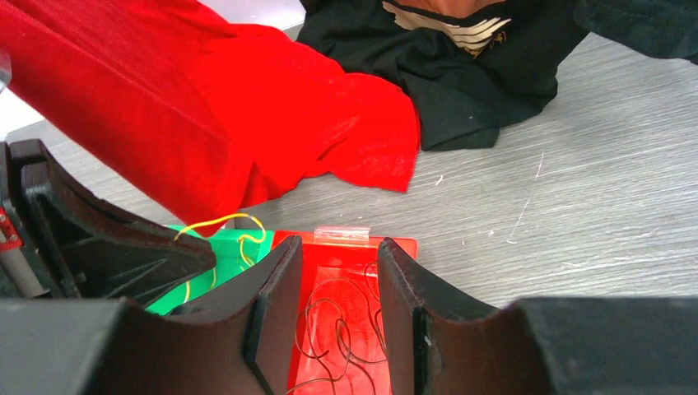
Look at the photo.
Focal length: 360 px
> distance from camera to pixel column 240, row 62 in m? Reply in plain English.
That's 0.464 meters.
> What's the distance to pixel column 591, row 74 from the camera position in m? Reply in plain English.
Its depth is about 0.349 meters.
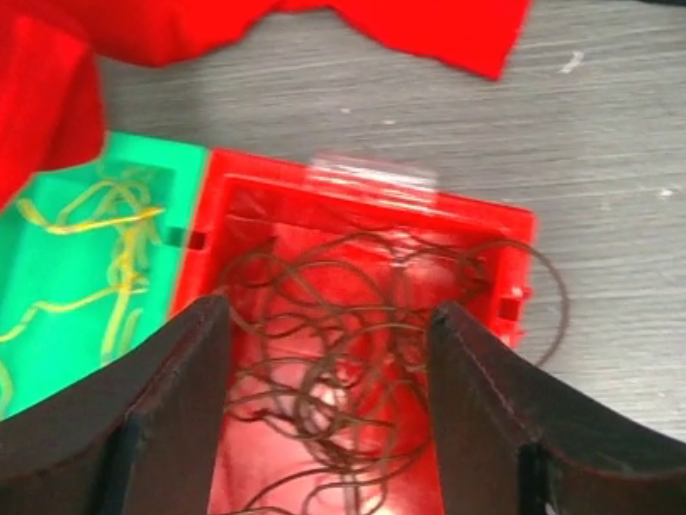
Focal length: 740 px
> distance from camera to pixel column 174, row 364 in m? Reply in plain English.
That's 0.105 meters.
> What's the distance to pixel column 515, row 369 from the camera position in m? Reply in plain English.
Its depth is about 0.103 meters.
